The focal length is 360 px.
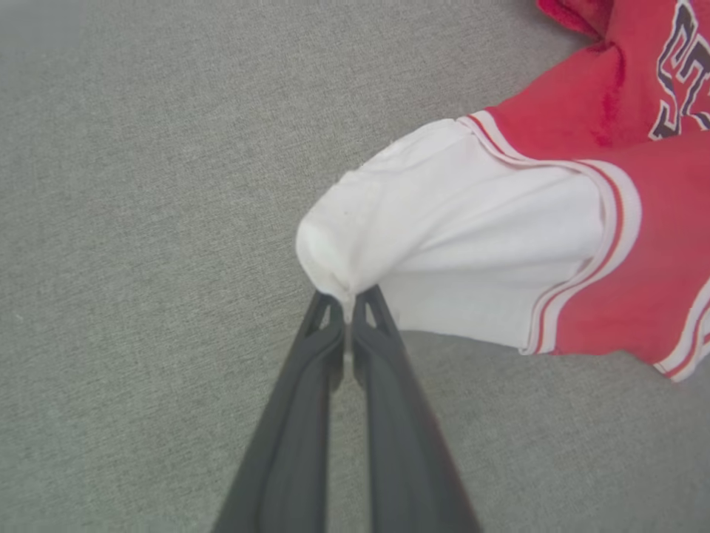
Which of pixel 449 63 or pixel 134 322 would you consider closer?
pixel 134 322

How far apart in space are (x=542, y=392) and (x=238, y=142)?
0.699 ft

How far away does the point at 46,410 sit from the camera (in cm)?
17.9

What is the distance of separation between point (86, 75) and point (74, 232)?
0.114 m

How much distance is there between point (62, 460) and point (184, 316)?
8.9 centimetres

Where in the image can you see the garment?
(481, 245)

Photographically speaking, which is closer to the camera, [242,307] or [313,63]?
[242,307]

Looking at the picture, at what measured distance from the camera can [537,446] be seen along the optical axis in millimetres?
177

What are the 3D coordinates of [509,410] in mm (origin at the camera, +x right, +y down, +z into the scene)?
(76, 71, 179)

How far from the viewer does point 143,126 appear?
21.7cm

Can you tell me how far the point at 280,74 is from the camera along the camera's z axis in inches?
8.77

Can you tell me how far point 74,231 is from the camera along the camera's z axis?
0.659ft

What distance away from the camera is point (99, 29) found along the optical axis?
0.248 meters

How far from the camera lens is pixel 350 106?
21.4 cm

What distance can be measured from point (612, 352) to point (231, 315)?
0.197 m

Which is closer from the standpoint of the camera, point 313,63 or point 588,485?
point 588,485

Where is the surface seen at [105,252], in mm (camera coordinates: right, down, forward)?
(-136, -8, 197)

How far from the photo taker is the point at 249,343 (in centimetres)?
18.3
